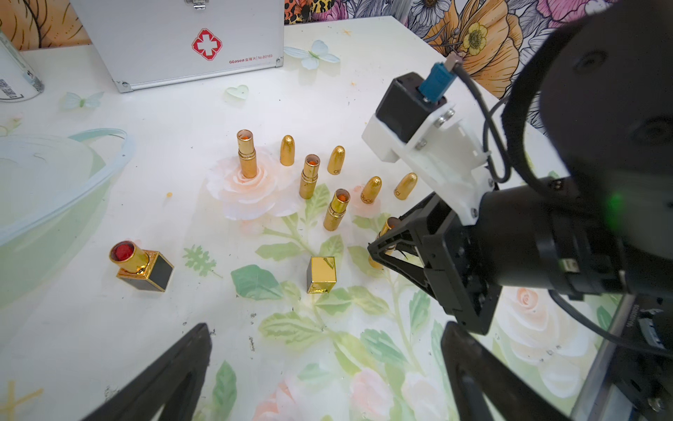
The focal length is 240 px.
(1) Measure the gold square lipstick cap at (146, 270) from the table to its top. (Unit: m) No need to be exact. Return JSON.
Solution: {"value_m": 0.06}
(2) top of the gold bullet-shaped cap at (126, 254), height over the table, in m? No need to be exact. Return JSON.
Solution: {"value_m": 0.06}
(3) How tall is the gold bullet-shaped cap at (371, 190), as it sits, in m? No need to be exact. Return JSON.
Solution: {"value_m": 0.04}
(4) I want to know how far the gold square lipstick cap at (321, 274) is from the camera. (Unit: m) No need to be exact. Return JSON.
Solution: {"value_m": 0.22}
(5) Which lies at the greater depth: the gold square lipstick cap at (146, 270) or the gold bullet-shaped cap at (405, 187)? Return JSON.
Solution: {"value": "gold bullet-shaped cap"}
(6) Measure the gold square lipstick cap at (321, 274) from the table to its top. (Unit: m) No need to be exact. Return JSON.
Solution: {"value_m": 0.04}
